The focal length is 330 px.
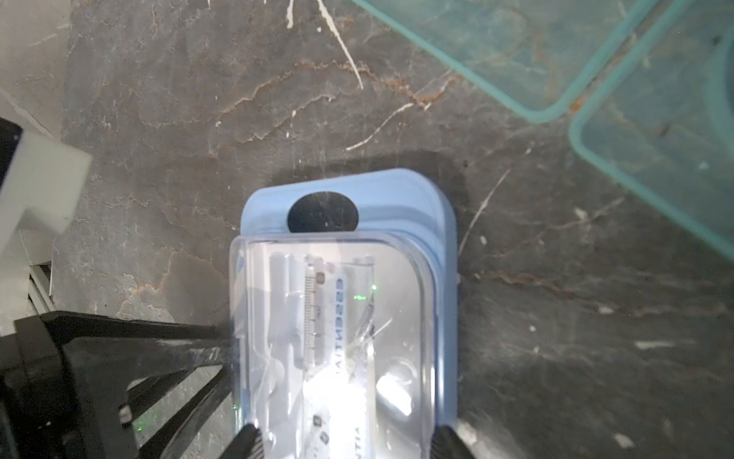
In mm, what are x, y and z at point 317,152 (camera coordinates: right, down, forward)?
(-23, -32, 151)

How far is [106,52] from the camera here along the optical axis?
28.3cm

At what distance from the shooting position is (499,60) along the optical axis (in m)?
0.109

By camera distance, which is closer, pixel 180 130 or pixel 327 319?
pixel 327 319

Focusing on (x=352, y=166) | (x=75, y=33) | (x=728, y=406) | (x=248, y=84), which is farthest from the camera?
(x=75, y=33)

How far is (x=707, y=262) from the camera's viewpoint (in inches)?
3.30

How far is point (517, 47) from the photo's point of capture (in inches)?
4.20

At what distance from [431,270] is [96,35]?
0.368 m

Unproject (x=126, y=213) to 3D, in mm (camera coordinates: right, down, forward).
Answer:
(-197, -11, 264)

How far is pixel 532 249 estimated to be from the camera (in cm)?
10.4

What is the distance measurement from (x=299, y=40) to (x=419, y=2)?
60mm

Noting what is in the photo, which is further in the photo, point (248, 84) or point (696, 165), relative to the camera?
point (248, 84)

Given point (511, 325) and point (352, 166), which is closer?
point (511, 325)

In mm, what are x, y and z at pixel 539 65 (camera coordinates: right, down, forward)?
(50, -44, 103)

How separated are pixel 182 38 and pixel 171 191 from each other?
91 mm

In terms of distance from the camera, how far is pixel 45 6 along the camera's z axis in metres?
0.378

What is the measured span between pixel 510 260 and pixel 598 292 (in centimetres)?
2.4

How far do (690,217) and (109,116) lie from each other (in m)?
0.369

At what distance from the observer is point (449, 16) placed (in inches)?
4.66

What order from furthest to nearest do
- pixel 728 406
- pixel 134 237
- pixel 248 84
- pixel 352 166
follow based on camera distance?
1. pixel 134 237
2. pixel 248 84
3. pixel 352 166
4. pixel 728 406

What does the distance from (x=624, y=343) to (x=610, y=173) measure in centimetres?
4.3

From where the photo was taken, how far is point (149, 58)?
240 mm

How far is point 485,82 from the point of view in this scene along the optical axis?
0.112m
